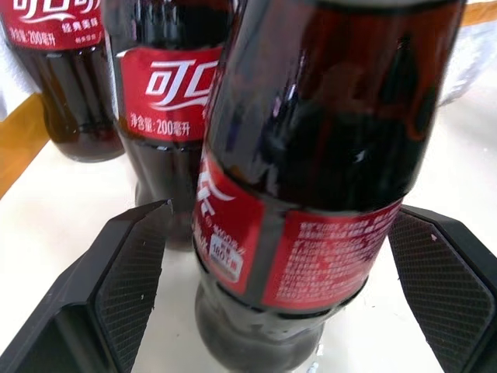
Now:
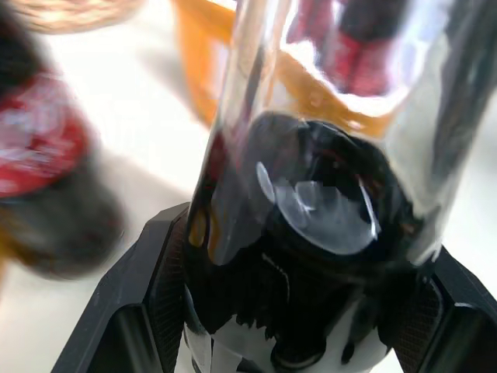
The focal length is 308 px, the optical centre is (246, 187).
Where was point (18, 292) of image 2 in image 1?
[41, 168]
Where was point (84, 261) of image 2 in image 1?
[94, 148]
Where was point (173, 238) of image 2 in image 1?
on the gripper
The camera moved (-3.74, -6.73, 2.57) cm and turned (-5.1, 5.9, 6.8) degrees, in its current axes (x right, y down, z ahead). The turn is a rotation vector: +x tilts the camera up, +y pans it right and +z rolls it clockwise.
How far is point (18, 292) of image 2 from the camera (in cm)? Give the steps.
Same point in image 1: (41, 168)
Lens distortion: small
With the camera's turn undone = (41, 168) rotated by (5.1, -5.9, -6.8) degrees = (-12, 166)
Disparity in y = 166 - 292 = -126 px
Pixels from centre = 166 - 187 = -21 px
Depth = (focal length × move down - pixels from centre × move ahead) / disparity = (308 × (-6.73) - (-21) × 2.57) / (-126) = (-2072.84 - (-53.97)) / (-126) = -2018.87 / (-126) = 16.0 cm
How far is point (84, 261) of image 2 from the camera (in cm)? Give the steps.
Same point in image 1: (94, 148)
Lens distortion: small
With the camera's turn undone = (94, 148) rotated by (5.1, -5.9, -6.8) degrees = (44, 138)
Disparity in y = 138 - 261 = -123 px
Pixels from centre = 138 - 187 = -49 px
Depth = (focal length × move down - pixels from centre × move ahead) / disparity = (308 × (-6.73) - (-49) × 2.57) / (-123) = (-2072.84 - (-125.93)) / (-123) = -1946.91 / (-123) = 15.8 cm
